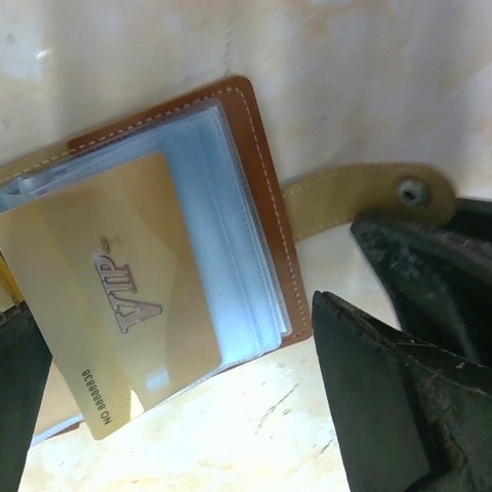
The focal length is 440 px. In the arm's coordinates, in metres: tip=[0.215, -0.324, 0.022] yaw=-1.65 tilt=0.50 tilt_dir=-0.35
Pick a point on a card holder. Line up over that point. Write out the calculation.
Card holder: at (264, 185)
Where the gripper would land: (182, 303)
Offset right in the picture ≈ 0.029 m
Offset up in the picture ≈ 0.037 m
Picture right, in the arm's axes = (cos(yaw), sin(yaw)) = (cos(-1.65), sin(-1.65)) = (-0.079, -0.997)
Picture up, in the arm's axes = (-sin(yaw), cos(yaw)) = (0.997, -0.079)
Move = offset right × picture right + offset up × picture up = 0.029 × (-0.079, -0.997) + 0.037 × (0.997, -0.079) = (0.035, -0.032) m
Target = tip + move = (0.215, -0.324) + (0.035, -0.032) = (0.250, -0.356) m
Distance to move = √(0.035² + (-0.032)²) = 0.047 m
Lined up before moving (within 0.02 m)? 0.047 ≥ 0.02, so no
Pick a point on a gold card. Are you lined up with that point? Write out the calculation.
Gold card: at (120, 298)
Where the gripper would land: (182, 303)
Offset right in the picture ≈ -0.021 m
Offset up in the picture ≈ 0.007 m
Picture right, in the arm's axes = (cos(yaw), sin(yaw)) = (cos(-1.65), sin(-1.65)) = (-0.079, -0.997)
Picture up, in the arm's axes = (-sin(yaw), cos(yaw)) = (0.997, -0.079)
Move = offset right × picture right + offset up × picture up = -0.021 × (-0.079, -0.997) + 0.007 × (0.997, -0.079) = (0.009, 0.020) m
Target = tip + move = (0.215, -0.324) + (0.009, 0.020) = (0.224, -0.304) m
Distance to move = √(0.009² + 0.020²) = 0.022 m
Lined up (within 0.02 m)? 0.022 ≥ 0.02, so no
